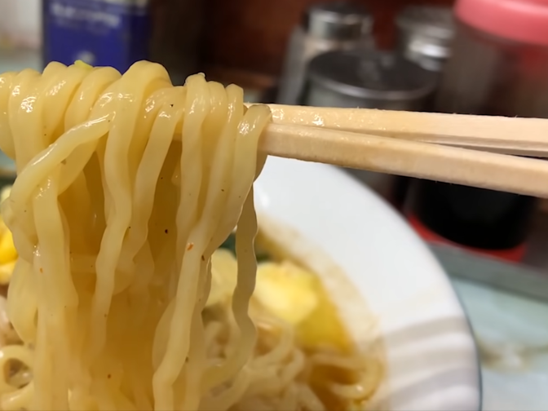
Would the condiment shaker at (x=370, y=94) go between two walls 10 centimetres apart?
yes

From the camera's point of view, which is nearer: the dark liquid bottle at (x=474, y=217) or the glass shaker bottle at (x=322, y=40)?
That's the dark liquid bottle.

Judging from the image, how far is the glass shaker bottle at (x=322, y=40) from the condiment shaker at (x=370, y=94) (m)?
My estimate is 0.073 metres.

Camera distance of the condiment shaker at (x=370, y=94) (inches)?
I'd say 18.5 inches.

